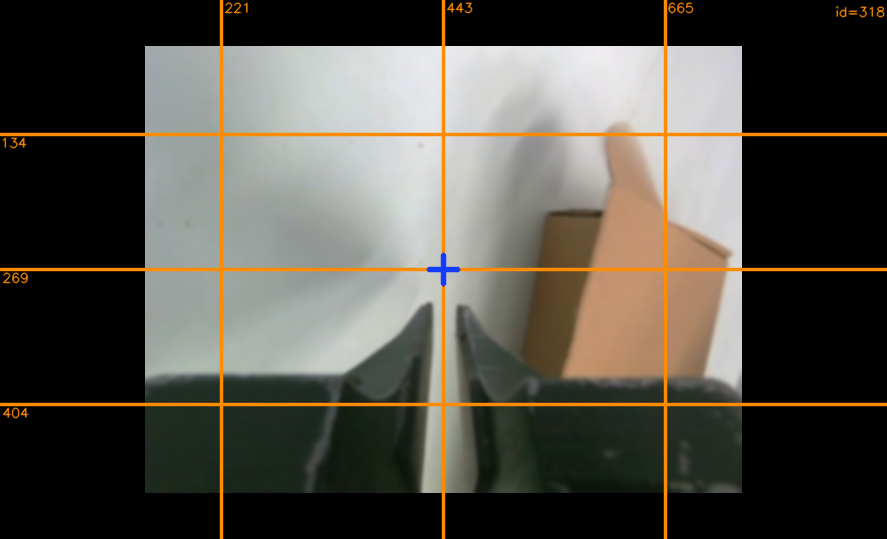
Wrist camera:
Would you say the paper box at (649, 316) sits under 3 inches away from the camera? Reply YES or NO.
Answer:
NO
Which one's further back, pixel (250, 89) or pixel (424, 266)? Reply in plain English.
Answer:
For pixel (250, 89) versus pixel (424, 266), the deeper object is pixel (424, 266).
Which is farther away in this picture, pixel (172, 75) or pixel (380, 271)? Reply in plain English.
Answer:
Seen from the camera, of pixel (172, 75) and pixel (380, 271) the further one is pixel (380, 271).
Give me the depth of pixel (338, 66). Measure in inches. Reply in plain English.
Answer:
The picture puts pixel (338, 66) at a depth of 5.7 inches.
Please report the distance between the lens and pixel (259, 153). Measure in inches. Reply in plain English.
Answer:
Measured from the camera, pixel (259, 153) is 5.1 inches away.
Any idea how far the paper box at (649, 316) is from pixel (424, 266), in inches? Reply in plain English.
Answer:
The paper box at (649, 316) and pixel (424, 266) sit about 5.3 inches from each other.
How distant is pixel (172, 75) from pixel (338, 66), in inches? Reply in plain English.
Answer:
The vector from pixel (338, 66) to pixel (172, 75) has a length of 2.2 inches.
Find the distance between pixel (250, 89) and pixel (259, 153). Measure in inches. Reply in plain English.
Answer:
Straight-line distance, pixel (250, 89) to pixel (259, 153): 0.8 inches.
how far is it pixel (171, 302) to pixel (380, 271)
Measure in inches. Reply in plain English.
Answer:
Measured point to point, pixel (171, 302) and pixel (380, 271) are 3.1 inches apart.
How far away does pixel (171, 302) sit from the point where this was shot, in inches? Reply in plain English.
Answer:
Pixel (171, 302) sits 4.7 inches from the camera.
